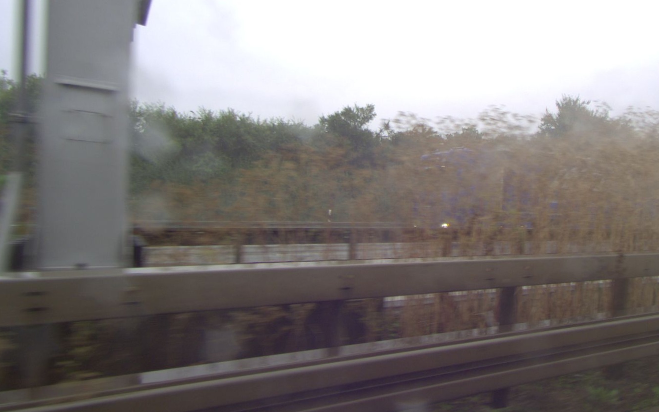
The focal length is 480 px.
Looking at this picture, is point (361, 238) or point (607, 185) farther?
point (361, 238)

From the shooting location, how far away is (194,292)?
2.23 m

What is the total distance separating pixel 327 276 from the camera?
98.5 inches

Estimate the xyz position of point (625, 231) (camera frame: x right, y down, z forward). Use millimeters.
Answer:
(2536, 213, 3898)

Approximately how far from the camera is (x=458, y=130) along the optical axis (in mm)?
5067

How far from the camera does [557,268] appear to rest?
328 cm

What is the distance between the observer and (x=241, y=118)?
29044 millimetres

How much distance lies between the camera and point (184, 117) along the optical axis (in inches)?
1097

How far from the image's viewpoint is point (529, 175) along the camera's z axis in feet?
13.4

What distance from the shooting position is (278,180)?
4.92 metres

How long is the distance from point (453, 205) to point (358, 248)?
1.10 meters

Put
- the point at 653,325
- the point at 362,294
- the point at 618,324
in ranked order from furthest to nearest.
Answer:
the point at 653,325 → the point at 618,324 → the point at 362,294

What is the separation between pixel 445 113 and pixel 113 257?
3202 mm

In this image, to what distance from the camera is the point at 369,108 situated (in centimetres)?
3194

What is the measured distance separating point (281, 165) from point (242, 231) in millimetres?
721

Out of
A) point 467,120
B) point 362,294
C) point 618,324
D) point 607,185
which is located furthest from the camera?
point 467,120

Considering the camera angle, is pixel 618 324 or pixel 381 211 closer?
pixel 618 324

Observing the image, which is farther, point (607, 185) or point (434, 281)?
point (607, 185)

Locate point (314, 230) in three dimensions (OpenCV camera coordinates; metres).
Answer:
(-0.15, 0.26, 5.50)

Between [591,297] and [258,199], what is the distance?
3363 millimetres

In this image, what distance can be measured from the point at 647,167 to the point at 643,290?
1.52 metres

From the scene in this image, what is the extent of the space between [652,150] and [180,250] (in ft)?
14.3

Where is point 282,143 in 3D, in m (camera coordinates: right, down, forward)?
(-0.43, -0.56, 4.59)
